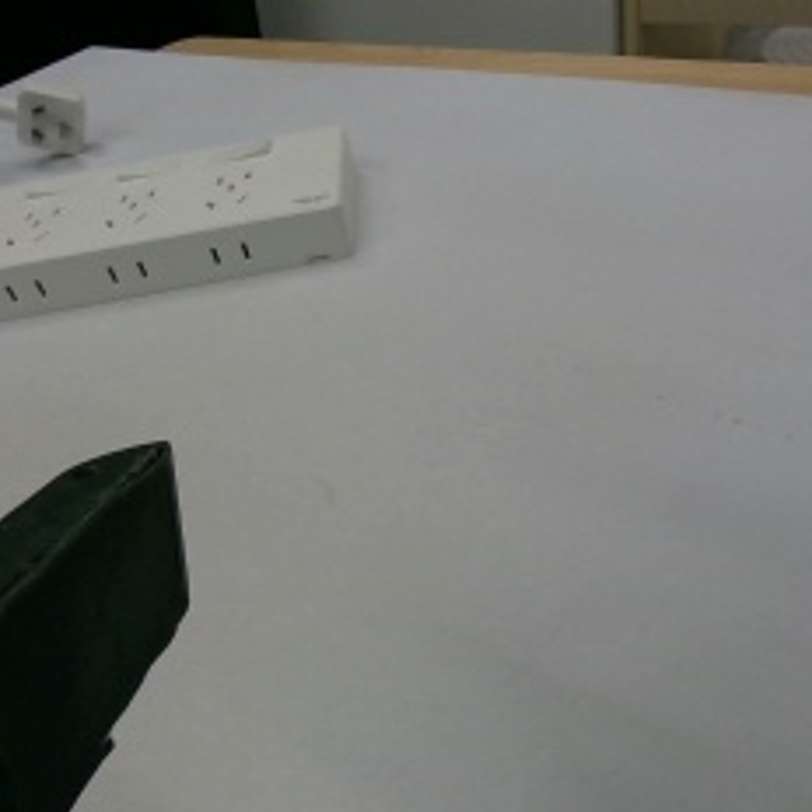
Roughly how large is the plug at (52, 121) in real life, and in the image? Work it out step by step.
Real size ~ 3.5 cm
Edges: (52, 89), (52, 152)
Size in the image = 152 - 89 = 63 px
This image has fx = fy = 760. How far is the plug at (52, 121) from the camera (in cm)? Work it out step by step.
Distance from the camera = focal length * real size / size in the image = 760 * 3.5 / 63 = 42.2 cm
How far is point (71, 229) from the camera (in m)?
0.321
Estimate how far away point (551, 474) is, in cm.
21.1
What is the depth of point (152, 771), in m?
0.164
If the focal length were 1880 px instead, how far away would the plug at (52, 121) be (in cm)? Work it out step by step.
Distance from the camera = focal length * real size / size in the image = 1880 * 3.5 / 63 = 104.4 cm
